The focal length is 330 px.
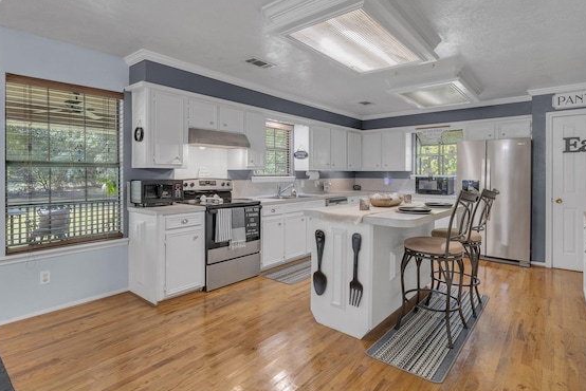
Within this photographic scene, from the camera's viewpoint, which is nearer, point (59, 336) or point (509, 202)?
point (59, 336)

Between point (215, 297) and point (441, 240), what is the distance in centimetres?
227

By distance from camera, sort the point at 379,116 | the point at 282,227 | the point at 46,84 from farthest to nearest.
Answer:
1. the point at 379,116
2. the point at 282,227
3. the point at 46,84

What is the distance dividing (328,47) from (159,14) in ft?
4.42

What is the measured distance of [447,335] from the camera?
2.50 m

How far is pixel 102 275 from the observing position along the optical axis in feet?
11.5

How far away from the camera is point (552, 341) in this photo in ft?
8.41

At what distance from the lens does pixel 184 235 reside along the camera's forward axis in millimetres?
3457

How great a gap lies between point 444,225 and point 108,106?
16.1 ft

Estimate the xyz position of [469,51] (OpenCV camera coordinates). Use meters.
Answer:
(1.73, -1.42, 3.23)

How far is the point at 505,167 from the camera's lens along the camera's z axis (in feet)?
15.5

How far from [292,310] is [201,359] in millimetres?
1036

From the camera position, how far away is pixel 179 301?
3385mm

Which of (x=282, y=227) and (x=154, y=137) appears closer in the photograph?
(x=154, y=137)

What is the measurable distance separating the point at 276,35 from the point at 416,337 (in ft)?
8.41

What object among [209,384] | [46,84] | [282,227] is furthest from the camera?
[282,227]

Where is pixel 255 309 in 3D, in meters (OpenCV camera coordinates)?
(-0.36, 1.08, 3.21)

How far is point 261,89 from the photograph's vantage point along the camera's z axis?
15.3 feet

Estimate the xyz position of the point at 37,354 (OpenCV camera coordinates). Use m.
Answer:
(-1.83, 1.14, 2.44)

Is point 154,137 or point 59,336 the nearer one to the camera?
point 59,336

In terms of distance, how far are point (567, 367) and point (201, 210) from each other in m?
3.26

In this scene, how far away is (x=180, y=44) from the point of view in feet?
10.4

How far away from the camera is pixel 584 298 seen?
136 inches
